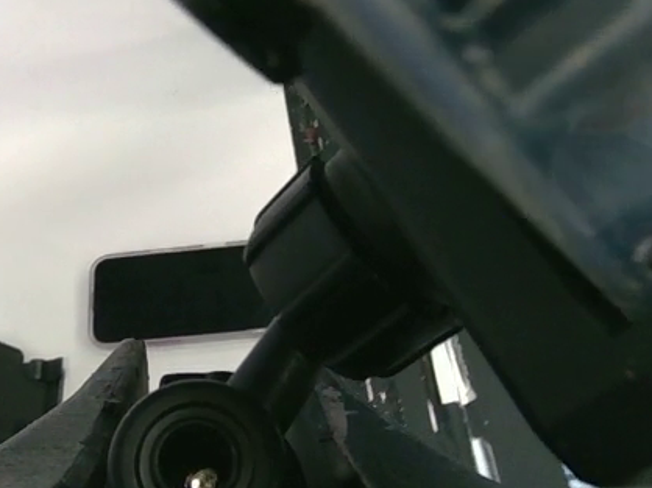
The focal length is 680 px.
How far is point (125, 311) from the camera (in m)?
0.51
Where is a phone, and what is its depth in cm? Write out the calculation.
Location: (167, 292)
Endpoints: (173, 249), (182, 338)
Size in the image = √((182 - 173)² + (338 - 249)²) = 89 px
Real size ≈ 7.0 cm
Distance from the camera = focal length × real size / size in the image = 680 × 7.0 / 89 = 53.5 cm
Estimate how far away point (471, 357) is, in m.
0.46
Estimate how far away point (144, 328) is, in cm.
50.1
